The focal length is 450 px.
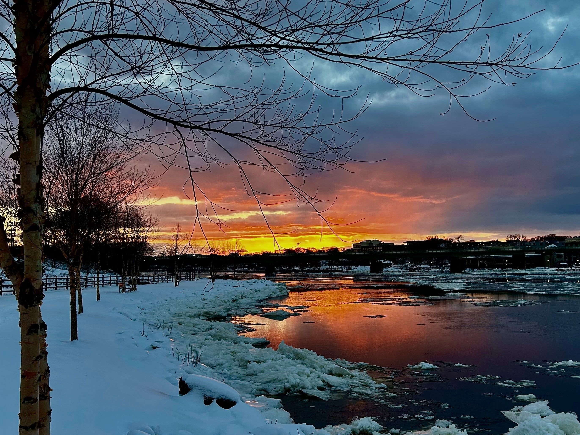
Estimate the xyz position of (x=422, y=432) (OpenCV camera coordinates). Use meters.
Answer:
(2.84, 4.61, 9.12)

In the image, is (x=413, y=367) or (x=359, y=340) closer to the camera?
(x=413, y=367)

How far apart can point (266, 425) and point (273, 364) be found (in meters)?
6.91

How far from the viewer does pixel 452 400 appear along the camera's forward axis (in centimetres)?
1140

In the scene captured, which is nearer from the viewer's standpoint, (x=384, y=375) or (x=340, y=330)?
(x=384, y=375)

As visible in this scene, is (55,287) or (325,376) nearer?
(325,376)

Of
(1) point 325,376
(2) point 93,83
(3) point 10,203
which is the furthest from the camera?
(1) point 325,376

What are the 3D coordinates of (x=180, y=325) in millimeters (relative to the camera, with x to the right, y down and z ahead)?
(-5775, 5892, 24571)

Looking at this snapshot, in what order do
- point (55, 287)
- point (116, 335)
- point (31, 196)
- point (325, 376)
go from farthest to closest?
point (55, 287) > point (116, 335) > point (325, 376) > point (31, 196)

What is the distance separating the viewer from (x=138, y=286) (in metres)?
51.6

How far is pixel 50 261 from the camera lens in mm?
57332

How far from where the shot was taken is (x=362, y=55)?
10.4 feet

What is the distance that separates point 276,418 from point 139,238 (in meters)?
36.7

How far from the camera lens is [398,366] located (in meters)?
15.7

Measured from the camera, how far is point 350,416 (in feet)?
34.3

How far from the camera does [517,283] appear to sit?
63503mm

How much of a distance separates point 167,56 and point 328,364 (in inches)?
526

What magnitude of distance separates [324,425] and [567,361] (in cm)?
1124

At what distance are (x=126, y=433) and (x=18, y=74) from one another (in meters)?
5.59

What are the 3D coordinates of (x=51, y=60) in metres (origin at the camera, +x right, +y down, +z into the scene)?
(-1.40, -0.92, 2.90)

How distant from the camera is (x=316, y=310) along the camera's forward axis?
35871 millimetres

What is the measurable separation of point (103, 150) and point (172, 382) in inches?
343

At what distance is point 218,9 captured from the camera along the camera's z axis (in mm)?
3191
